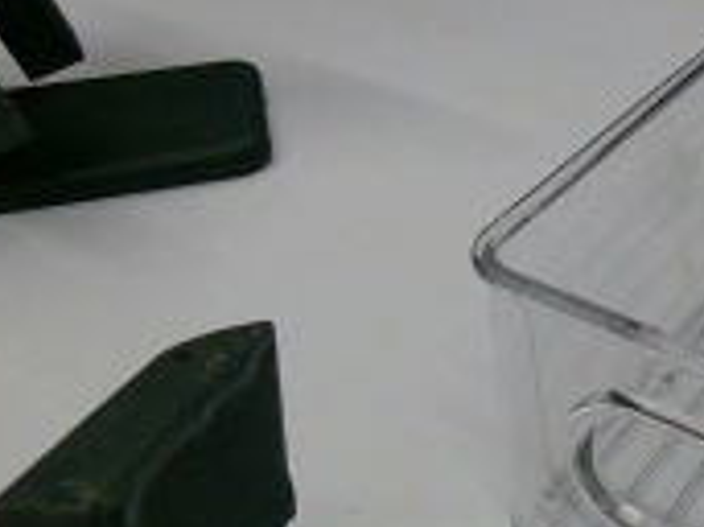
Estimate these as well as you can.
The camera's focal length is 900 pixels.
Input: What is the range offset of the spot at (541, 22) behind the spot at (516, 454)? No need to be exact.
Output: Approximately 9 inches
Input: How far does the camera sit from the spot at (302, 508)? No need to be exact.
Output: Approximately 8 inches
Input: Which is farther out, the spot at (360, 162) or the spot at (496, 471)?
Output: The spot at (360, 162)
